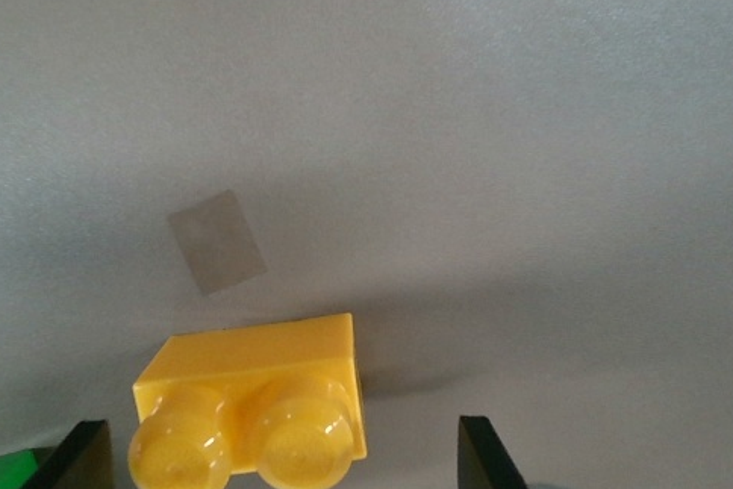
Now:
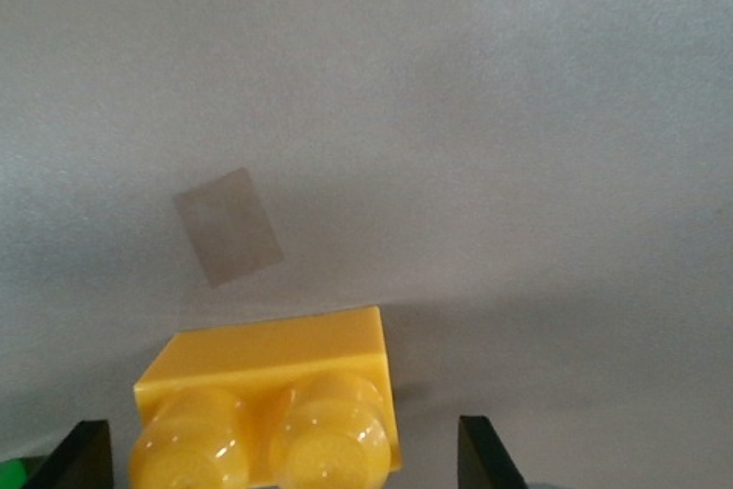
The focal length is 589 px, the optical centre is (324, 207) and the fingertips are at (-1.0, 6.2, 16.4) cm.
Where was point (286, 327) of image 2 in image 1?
[269, 332]
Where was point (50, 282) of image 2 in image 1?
[57, 291]
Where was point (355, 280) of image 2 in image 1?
[332, 285]
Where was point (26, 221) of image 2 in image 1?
[35, 237]
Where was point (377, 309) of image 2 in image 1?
[350, 315]
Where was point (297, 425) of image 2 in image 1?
[274, 419]
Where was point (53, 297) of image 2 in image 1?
[60, 305]
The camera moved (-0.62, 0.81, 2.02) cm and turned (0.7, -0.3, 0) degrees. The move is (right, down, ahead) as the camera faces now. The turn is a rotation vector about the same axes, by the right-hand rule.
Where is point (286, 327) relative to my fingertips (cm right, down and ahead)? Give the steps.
Match in image 1: (269, 332)
Lens distortion: small, but the point shifts too little to triangulate reliably
Depth ≈ 16.9 cm
Right of the camera = (x - centre x) * depth / focal length = (286 - 324) * 16.9 / 589 = -1.1 cm
Down from the camera = (y - centre y) * depth / focal length = (327 - 207) * 16.9 / 589 = 3.4 cm
Offset = (right, down, depth) - fingertips = (-1.1, 3.4, 16.9) - (-1.0, 6.2, 16.4) = (-0.1, -2.8, 0.5) cm
Between the fingers? no
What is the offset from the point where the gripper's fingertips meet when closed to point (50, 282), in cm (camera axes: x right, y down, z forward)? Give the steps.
Match in image 1: (57, 291)
Lens distortion: small
Without the rotation = (57, 291) rotated by (-0.7, 0.3, 0) degrees = (60, 298)
Shift in y = 298 - 282 = 16 px
Pixels from centre = 298 - 207 = 91 px
Depth = (focal length * move down - pixels from centre * move ahead) / shift = (589 * 0.81 - 91 * 2.02) / 16 = (477.09 - 183.82) / 16 = 293.27 / 16 = 18.3 cm
Right of the camera = (x - centre x) * depth / focal length = (50 - 324) * 18.3 / 589 = -8.5 cm
Down from the camera = (y - centre y) * depth / focal length = (282 - 207) * 18.3 / 589 = 2.3 cm
Offset = (right, down, depth) - fingertips = (-8.5, 2.3, 18.3) - (-1.0, 6.2, 16.4) = (-7.5, -3.9, 1.9) cm
Between the fingers? no
